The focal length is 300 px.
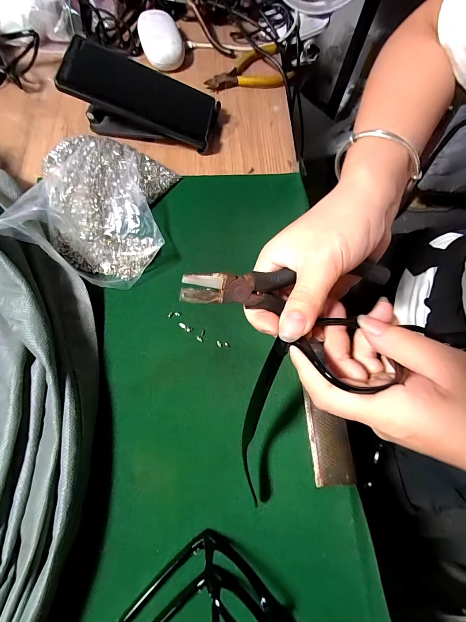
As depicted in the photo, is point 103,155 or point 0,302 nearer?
point 0,302

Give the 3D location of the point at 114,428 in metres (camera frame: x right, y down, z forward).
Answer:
(-0.105, 0.101, 0.263)

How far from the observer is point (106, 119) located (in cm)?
34.3

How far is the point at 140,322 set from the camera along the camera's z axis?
0.288 meters

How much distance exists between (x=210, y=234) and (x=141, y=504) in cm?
25.5

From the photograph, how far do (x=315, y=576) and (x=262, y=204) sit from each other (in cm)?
33.4

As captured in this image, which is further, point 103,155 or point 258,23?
point 258,23

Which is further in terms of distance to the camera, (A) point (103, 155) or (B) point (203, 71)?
(B) point (203, 71)

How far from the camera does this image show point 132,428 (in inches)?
10.33

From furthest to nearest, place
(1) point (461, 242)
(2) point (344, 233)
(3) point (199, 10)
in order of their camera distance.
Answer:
(3) point (199, 10) > (1) point (461, 242) > (2) point (344, 233)

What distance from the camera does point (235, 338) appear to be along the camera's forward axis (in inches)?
11.21

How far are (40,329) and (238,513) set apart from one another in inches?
8.42

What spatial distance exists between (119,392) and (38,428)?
6.5 centimetres

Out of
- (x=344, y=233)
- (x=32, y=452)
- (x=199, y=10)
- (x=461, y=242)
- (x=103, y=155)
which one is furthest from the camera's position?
(x=199, y=10)

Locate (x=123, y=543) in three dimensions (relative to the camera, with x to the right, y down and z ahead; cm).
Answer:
(-8.6, 17.9, 24.1)

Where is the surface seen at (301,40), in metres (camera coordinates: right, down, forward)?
(0.102, -0.409, 0.420)

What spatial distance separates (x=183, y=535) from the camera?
0.242 metres

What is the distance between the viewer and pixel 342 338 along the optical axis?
0.630ft

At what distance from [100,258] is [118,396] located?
5.45 inches

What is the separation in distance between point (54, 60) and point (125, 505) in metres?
0.571

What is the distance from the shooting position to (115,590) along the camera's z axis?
232mm

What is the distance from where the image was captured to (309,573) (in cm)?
23.9

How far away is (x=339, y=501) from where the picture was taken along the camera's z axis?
250 mm
